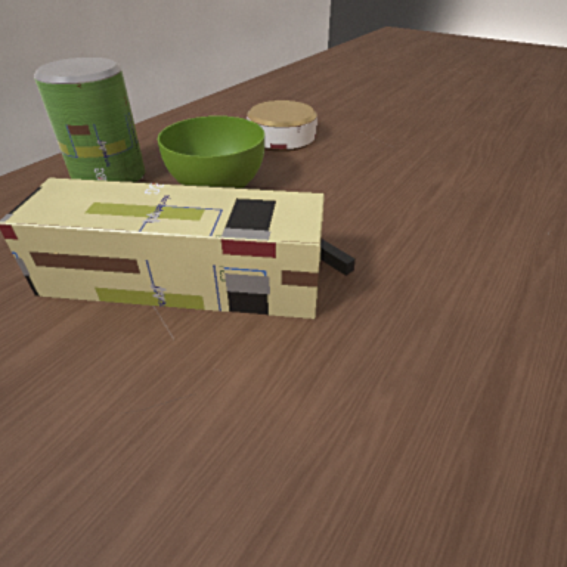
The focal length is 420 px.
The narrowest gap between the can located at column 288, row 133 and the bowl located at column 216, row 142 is 4.9 cm.
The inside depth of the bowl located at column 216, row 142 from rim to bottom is 4.8 cm.
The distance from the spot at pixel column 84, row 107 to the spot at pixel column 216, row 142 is 13.4 cm.
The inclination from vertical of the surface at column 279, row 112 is 90 deg.
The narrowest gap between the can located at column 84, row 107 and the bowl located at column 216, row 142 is 2.9 cm.
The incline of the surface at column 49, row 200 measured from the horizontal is 0 deg.
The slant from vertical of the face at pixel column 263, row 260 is 0 deg.
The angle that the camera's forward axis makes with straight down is 49 deg.
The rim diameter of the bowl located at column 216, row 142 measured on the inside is 9.9 cm.
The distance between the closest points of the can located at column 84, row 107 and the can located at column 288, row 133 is 13.5 cm.
